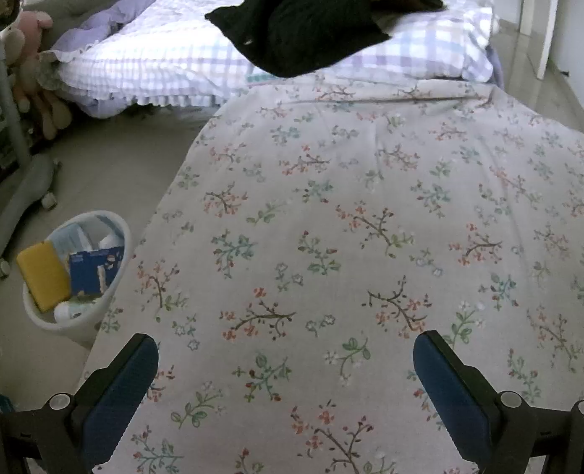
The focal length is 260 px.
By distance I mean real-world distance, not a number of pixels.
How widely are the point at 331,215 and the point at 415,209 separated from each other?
9.0cm

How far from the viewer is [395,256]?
23.8cm

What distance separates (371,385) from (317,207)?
0.18 meters

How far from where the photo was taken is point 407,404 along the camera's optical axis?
0.17 metres

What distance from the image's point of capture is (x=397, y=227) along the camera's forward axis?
0.26 meters

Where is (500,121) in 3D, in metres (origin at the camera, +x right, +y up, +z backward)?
(0.342, 0.189, -0.329)

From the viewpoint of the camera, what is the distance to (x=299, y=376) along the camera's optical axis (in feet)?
0.62

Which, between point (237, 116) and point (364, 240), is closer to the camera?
point (364, 240)

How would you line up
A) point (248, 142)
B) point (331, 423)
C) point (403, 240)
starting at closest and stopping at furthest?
point (331, 423)
point (403, 240)
point (248, 142)

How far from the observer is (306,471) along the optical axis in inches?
5.71

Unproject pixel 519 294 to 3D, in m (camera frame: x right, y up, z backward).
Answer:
(0.218, -0.055, -0.195)

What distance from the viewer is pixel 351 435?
0.16m

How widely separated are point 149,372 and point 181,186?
26.7cm

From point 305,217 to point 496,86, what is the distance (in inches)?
15.78

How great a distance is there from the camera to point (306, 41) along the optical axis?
0.36 metres

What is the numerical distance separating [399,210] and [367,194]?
40 millimetres

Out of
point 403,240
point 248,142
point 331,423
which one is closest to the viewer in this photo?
point 331,423

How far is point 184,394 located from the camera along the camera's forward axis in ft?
0.60

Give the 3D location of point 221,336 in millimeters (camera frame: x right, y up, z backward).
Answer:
(-58, -82, -211)

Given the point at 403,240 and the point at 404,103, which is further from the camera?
the point at 404,103

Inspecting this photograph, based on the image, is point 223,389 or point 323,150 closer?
point 223,389

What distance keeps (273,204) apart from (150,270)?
0.477 ft

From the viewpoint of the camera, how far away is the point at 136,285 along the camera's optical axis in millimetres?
244
